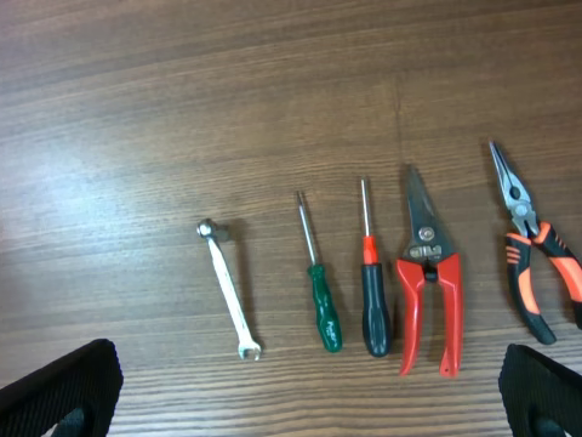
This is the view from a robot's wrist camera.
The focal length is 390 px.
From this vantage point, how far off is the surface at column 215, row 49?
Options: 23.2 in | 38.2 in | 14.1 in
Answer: 14.1 in
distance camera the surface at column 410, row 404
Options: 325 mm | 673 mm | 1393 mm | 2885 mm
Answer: 325 mm
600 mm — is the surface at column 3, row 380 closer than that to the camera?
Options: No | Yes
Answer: Yes
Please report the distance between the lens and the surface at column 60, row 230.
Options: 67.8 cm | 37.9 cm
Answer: 37.9 cm
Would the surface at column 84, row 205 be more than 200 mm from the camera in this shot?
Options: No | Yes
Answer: Yes
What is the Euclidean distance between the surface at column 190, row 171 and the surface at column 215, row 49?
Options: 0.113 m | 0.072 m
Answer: 0.113 m
